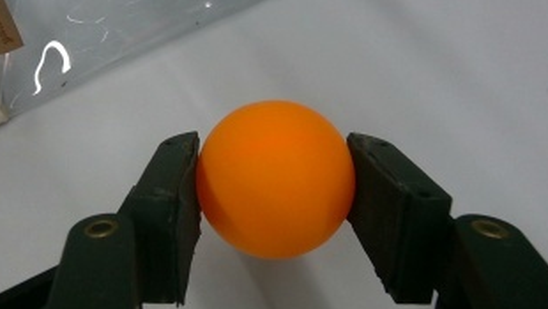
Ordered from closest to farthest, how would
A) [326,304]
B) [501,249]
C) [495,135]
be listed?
[501,249] < [326,304] < [495,135]

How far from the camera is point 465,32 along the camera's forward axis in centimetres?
17.9

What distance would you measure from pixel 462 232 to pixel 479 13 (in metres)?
0.16

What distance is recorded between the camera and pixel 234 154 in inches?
3.01

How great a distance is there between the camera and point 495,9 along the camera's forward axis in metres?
0.19

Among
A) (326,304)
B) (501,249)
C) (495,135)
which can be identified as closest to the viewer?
(501,249)

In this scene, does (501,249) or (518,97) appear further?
(518,97)

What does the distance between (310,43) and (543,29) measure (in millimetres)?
107

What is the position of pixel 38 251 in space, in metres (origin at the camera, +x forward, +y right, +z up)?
(0.129, -0.083, -0.034)

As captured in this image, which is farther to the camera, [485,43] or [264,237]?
[485,43]

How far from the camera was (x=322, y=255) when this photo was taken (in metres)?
0.14

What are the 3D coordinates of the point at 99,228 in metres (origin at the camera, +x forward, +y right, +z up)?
(0.062, -0.029, -0.012)

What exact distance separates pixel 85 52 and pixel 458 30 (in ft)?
0.55

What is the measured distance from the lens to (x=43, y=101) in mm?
150

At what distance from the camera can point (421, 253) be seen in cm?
7.0

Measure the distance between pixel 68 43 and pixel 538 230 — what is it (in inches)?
7.94

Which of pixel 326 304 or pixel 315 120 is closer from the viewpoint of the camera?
pixel 315 120

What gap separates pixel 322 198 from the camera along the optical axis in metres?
0.08

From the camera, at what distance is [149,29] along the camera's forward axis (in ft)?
0.55

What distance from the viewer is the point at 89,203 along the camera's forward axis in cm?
13.6

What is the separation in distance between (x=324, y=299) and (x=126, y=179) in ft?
0.27

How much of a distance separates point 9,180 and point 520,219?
0.19 meters

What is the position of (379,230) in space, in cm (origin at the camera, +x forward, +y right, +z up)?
(7.8, 2.0, -1.5)
